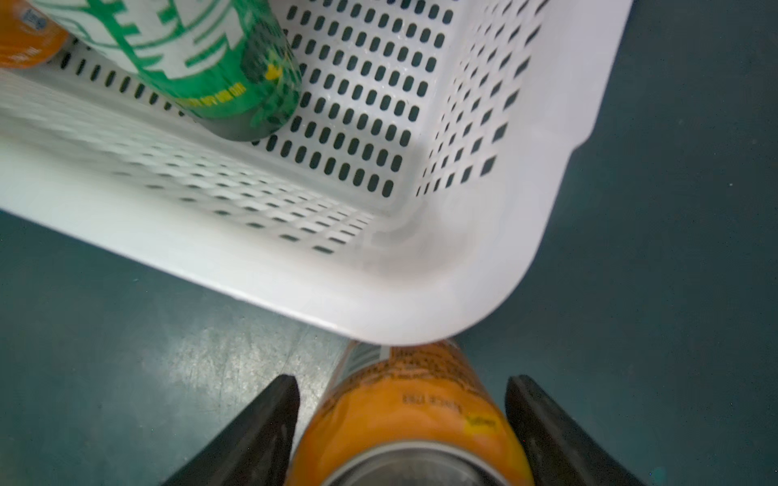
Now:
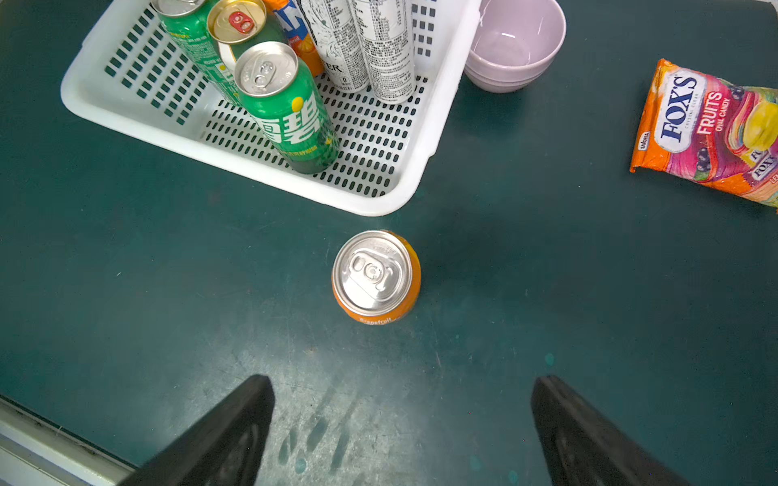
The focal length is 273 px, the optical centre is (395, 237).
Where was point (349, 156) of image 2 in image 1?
[323, 104]
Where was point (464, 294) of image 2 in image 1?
[528, 371]
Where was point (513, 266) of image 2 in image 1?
[610, 323]
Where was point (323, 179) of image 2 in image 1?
[273, 151]
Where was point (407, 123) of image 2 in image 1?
[437, 40]
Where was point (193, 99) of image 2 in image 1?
out of view
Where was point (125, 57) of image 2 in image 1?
out of view
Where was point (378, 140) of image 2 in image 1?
[379, 73]
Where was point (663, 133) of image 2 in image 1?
out of view
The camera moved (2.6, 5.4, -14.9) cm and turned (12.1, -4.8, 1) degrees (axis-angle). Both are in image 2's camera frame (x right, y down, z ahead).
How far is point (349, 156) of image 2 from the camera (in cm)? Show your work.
Match in image 1: (323, 104)
Lens distortion: small, but non-square pixels can throw off triangulation
Depth by eye: about 34.6 cm
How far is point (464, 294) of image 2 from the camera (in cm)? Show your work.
Match in image 1: (528, 371)
Lens distortion: small, but non-square pixels can throw off triangulation
Depth by eye: about 29.5 cm
